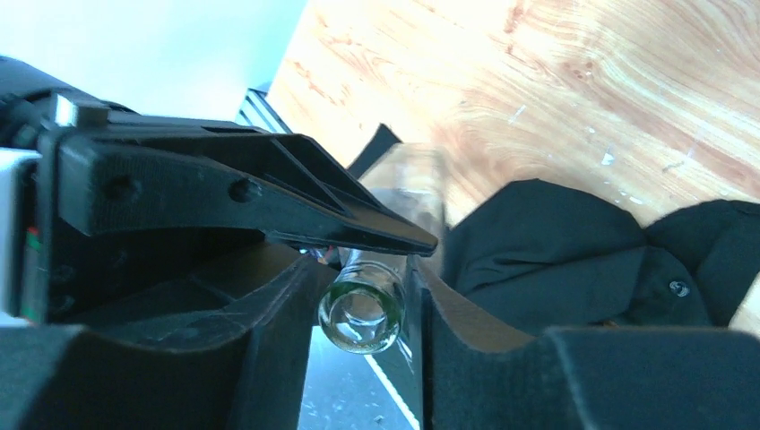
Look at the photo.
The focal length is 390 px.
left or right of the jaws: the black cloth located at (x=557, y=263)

Right

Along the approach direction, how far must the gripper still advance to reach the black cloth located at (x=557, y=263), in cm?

9 centimetres

